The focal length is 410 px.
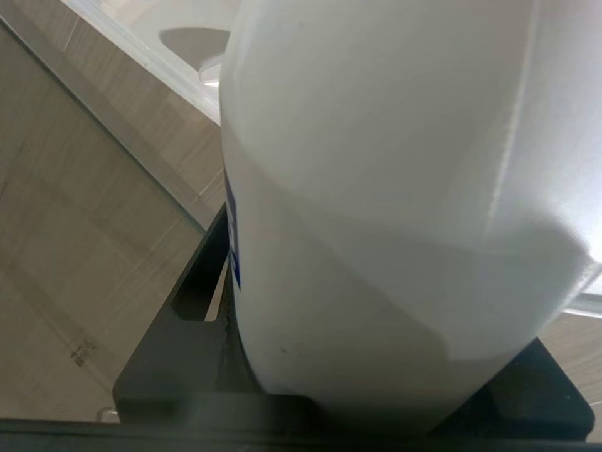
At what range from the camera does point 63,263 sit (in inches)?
28.53

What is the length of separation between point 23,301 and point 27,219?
19.8cm

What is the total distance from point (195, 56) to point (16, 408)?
3.504ft

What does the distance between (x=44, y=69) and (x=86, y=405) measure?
67.8 cm

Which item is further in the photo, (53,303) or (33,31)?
(53,303)

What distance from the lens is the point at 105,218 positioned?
665 millimetres

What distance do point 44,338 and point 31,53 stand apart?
55.0 centimetres

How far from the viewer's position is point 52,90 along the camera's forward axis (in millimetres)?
588

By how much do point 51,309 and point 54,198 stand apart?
0.245 metres

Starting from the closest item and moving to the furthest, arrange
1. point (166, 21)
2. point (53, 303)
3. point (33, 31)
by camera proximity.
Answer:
point (166, 21) → point (33, 31) → point (53, 303)

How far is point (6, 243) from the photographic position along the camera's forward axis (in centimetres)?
73.2

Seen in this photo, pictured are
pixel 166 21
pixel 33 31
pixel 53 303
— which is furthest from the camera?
pixel 53 303

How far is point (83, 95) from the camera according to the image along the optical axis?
0.589m

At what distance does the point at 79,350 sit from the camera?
2.587 ft

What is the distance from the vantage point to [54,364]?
32.42 inches

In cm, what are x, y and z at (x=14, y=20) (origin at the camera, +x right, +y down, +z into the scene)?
(-40.9, -29.3, 55.6)

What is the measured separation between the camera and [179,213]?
630 mm

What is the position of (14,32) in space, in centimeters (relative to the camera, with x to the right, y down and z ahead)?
(-41.5, -28.1, 56.5)

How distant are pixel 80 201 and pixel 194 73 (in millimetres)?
541

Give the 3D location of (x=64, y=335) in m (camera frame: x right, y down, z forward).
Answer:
(-0.473, 0.219, 0.786)

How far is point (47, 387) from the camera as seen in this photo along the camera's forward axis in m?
0.859
